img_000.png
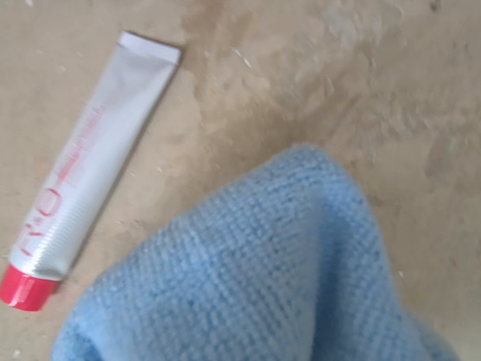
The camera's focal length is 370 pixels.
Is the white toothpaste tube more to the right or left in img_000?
left

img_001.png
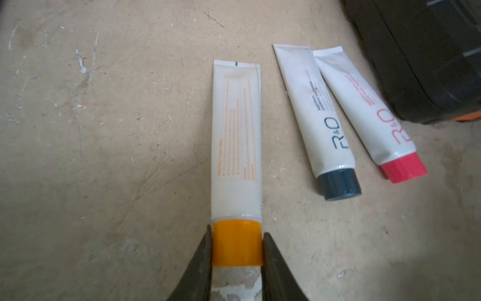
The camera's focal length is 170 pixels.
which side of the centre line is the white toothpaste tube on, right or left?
right

